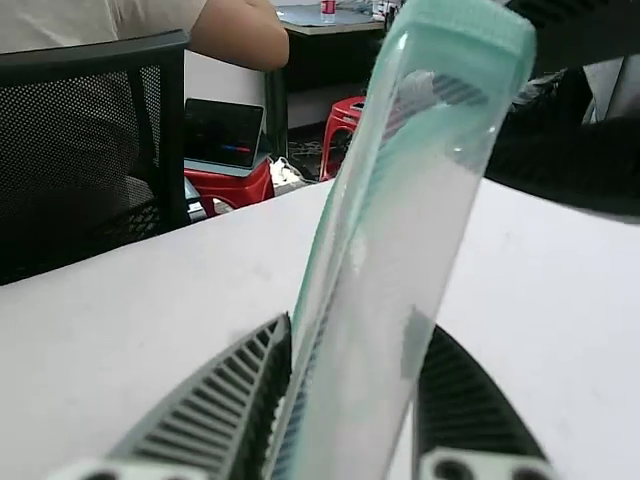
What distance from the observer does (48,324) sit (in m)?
0.390

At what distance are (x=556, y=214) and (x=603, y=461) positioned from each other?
345 mm

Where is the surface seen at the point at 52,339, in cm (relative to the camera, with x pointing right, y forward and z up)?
(-22.2, 37.4, -8.1)

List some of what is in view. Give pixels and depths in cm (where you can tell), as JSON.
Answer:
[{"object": "pouch", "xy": [399, 229], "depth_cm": 10.8}, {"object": "red stool", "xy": [351, 116]}, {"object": "black mesh chair", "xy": [91, 141]}]

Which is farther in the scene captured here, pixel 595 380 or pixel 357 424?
pixel 595 380

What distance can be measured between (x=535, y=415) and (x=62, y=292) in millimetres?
414

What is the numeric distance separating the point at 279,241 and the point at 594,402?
32.3 centimetres

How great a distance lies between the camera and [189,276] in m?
0.447

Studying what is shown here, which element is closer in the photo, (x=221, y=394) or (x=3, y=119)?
(x=221, y=394)

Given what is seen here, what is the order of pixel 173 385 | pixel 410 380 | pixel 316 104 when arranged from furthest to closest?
pixel 316 104
pixel 173 385
pixel 410 380

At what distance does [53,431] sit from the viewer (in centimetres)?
30.3

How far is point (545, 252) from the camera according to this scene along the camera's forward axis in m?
0.491

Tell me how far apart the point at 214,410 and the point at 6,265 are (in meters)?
0.641

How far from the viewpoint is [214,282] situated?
439 millimetres

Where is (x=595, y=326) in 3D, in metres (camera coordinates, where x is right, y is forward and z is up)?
(0.238, 0.394, -0.074)

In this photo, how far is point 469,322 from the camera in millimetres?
396

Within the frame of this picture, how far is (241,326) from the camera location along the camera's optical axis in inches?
15.27

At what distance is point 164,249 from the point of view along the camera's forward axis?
0.487 meters
